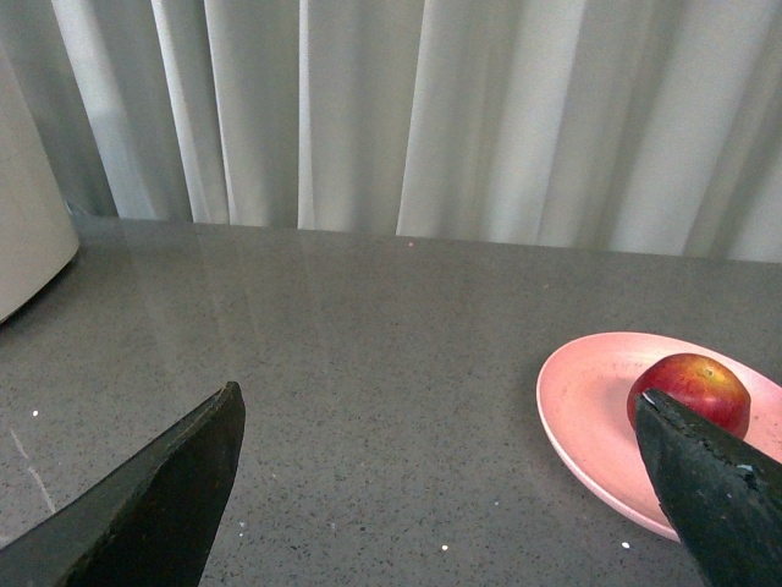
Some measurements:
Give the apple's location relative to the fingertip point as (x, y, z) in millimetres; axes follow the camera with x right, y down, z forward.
(220, 38, 260)
